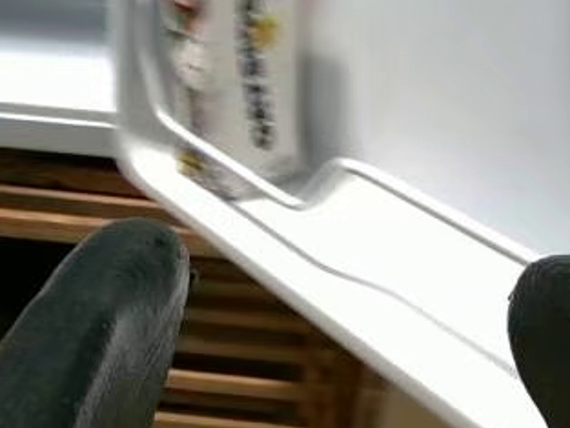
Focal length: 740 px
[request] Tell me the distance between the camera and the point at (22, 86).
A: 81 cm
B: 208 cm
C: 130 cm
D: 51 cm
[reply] D
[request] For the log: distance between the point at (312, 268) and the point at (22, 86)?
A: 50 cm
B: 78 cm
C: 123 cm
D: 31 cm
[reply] D
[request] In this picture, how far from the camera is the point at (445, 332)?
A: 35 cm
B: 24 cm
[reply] B
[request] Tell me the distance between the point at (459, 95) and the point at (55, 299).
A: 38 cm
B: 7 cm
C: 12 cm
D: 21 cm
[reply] D
